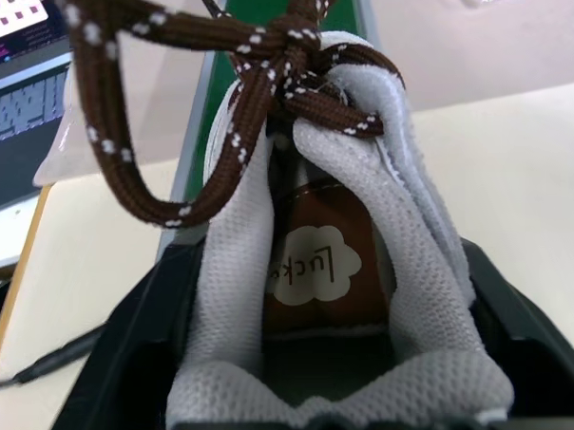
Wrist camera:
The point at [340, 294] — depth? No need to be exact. About 85 mm from the camera.
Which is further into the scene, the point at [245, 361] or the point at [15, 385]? The point at [15, 385], by depth.
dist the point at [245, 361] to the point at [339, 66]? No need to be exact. I'd say 59 mm.
